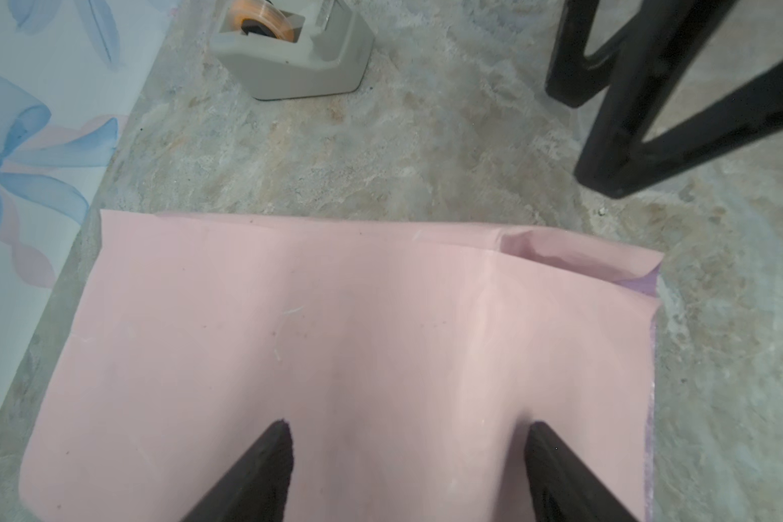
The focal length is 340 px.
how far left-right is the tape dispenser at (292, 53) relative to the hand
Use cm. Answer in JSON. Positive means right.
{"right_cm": -8.4}
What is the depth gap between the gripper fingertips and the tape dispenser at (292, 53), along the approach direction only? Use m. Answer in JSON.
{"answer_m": 0.218}
